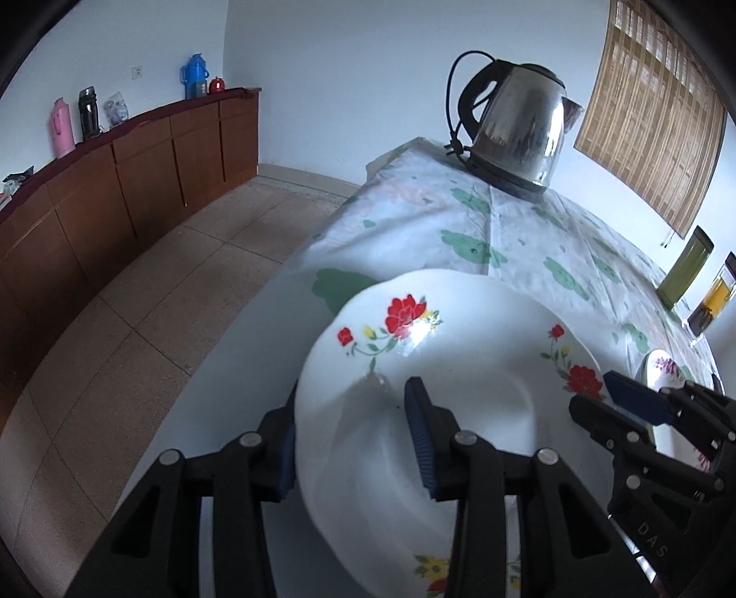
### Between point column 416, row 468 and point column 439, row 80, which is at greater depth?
Point column 439, row 80

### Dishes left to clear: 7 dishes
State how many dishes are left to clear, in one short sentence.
There are 7 dishes left to clear.

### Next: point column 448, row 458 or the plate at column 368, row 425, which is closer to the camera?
Point column 448, row 458

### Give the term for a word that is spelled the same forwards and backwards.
A palindrome

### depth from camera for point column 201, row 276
1.247 metres

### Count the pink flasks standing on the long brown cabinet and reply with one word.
One

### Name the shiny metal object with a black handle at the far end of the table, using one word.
Kettle

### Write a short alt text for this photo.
Gripper over a floral plate on a table

